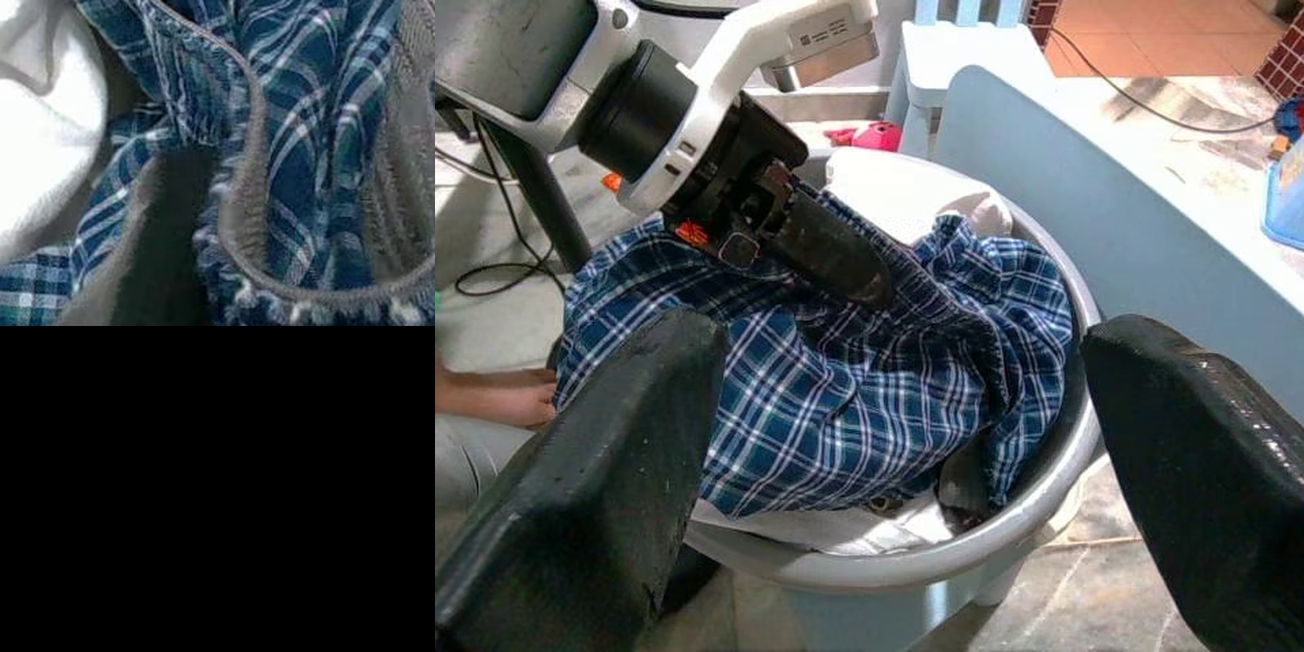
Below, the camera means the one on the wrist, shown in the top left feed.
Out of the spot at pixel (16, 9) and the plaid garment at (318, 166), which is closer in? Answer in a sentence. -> In this photo, of the spot at pixel (16, 9) and the plaid garment at (318, 166), the one closer to the camera is the plaid garment at (318, 166).
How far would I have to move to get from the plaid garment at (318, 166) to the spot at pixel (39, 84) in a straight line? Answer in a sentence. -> The distance separating the plaid garment at (318, 166) and the spot at pixel (39, 84) is roughly 9.2 cm.
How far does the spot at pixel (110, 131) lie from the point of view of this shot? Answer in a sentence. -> Measured from the camera, the spot at pixel (110, 131) is 16.0 cm away.
